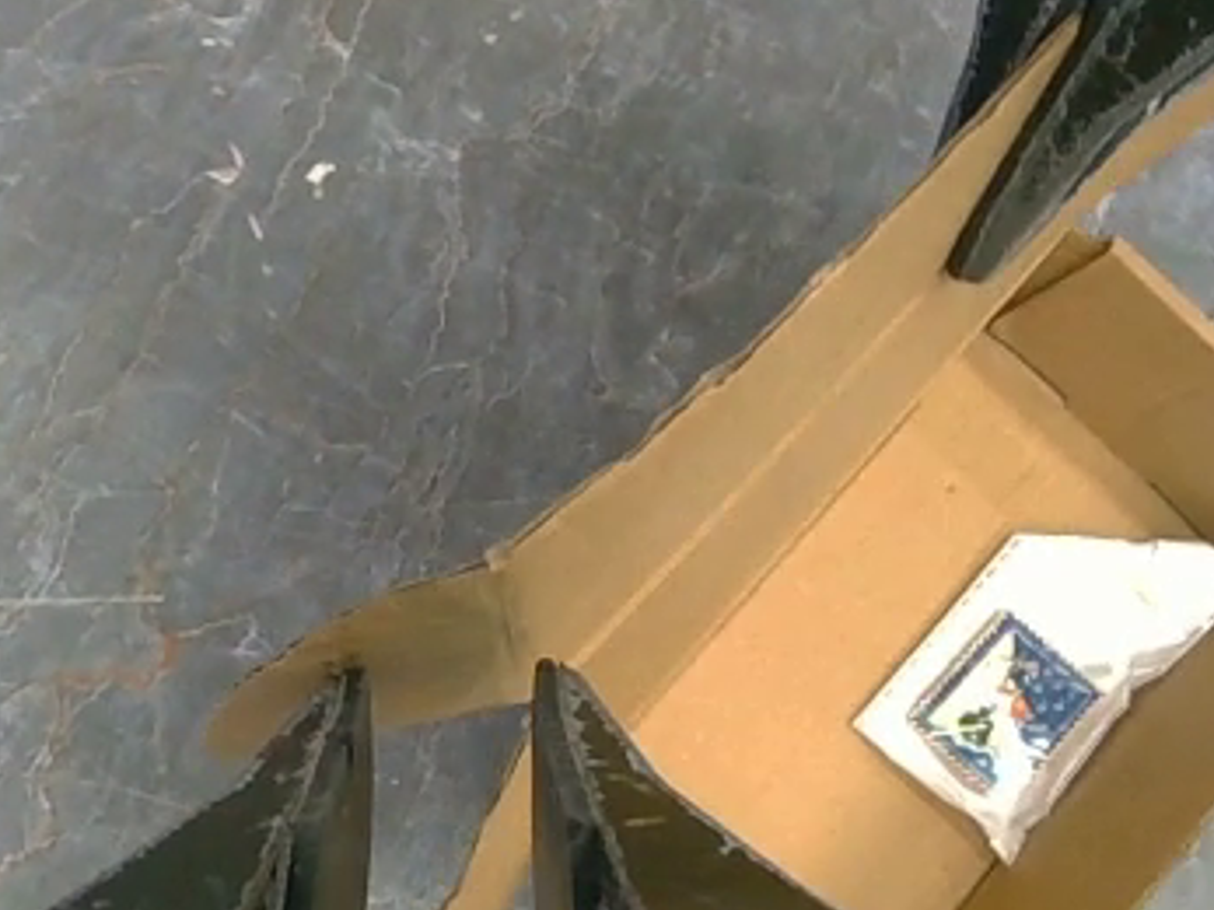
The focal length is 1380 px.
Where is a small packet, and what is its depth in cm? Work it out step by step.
Position in the image: (1016, 687)
Edges: (974, 584), (1122, 713)
Size in the image = √((1122 - 974)² + (713 - 584)²) = 196 px
Actual size ≈ 4.6 cm
Distance = focal length × actual size / size in the image = 1380 × 4.6 / 196 = 32.4 cm
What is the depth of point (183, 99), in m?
0.37
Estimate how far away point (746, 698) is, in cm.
32.6
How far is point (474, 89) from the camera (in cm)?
37.9
